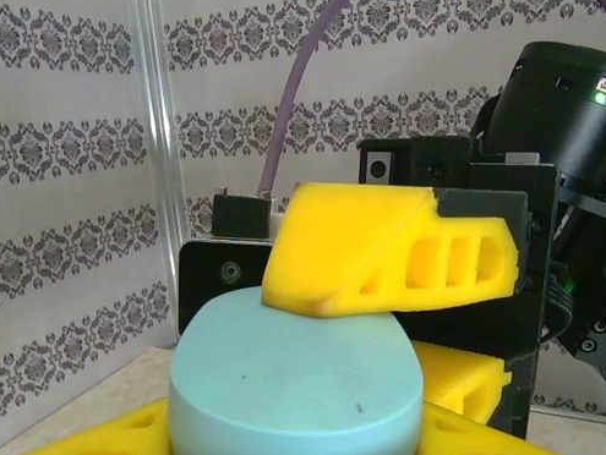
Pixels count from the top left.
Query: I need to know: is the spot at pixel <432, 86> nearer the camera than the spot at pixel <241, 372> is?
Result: Nope
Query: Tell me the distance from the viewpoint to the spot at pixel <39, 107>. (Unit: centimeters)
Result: 59.8
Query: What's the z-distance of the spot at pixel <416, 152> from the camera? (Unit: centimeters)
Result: 15.7
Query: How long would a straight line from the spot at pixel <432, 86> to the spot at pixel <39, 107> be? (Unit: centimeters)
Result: 49.1
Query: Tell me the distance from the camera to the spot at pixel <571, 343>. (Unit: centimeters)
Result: 21.1
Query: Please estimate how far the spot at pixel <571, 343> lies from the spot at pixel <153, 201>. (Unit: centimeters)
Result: 68.9
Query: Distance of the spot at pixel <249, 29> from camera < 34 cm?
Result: Nope
